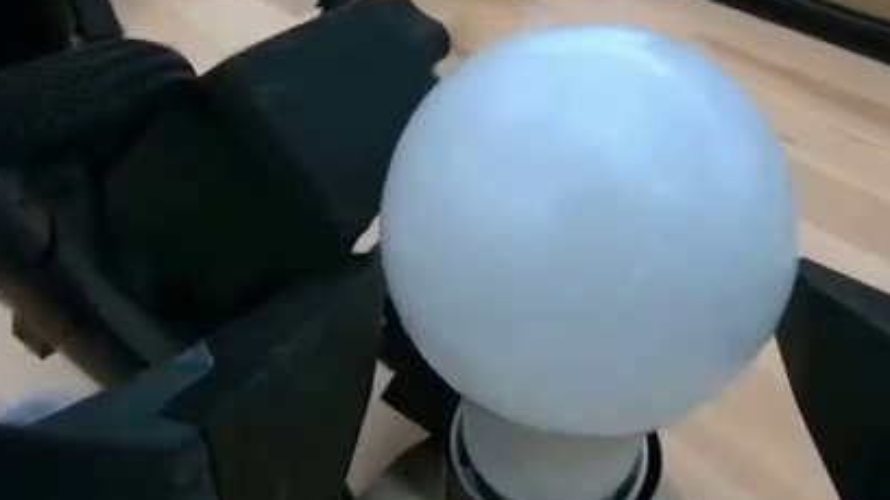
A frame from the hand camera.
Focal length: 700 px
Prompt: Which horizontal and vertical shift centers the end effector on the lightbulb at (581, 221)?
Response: Left by 2mm / up by 18mm

